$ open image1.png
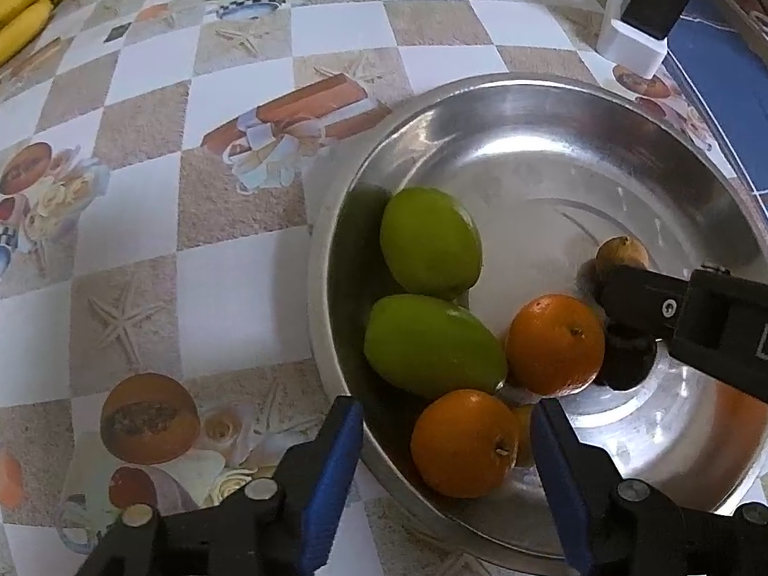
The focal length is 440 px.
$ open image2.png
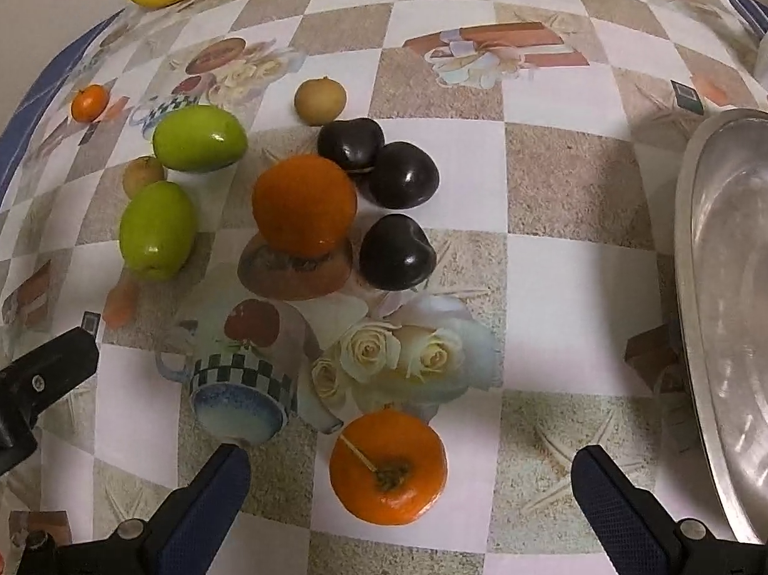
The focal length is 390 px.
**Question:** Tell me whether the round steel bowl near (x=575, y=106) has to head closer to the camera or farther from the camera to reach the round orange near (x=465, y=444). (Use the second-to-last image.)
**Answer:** closer

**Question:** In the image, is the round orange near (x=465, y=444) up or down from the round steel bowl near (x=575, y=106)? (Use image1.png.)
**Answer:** down

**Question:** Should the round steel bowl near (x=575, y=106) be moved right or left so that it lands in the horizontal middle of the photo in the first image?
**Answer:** left

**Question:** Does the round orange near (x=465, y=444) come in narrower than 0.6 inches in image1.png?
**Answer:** no

